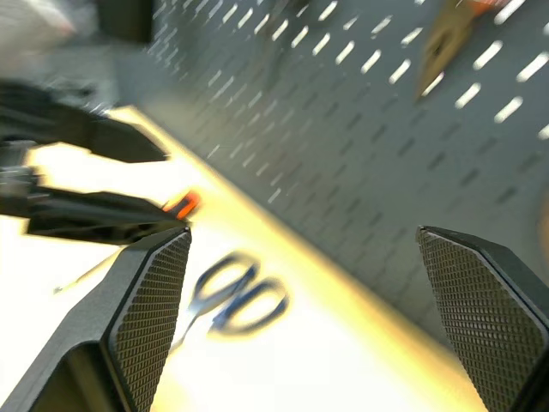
<question>How far from the surface at (183, 112) is the surface at (288, 167)? Tell me briefly.</question>
<answer>I'd say 214 mm.</answer>
<question>Please tell me the depth of the surface at (183, 112) as seen from the camera. Tell me briefly.</question>
<answer>That's 485 mm.</answer>
<question>Say the depth of the surface at (377, 330). Tell me briefly.</question>
<answer>Depth: 297 mm.</answer>
<question>Find the depth of the surface at (288, 167). Tell me briefly.</question>
<answer>358 mm.</answer>
<question>Which one's further back, the surface at (266, 226) or the surface at (32, 118)? Tell me briefly.</question>
<answer>the surface at (266, 226)</answer>
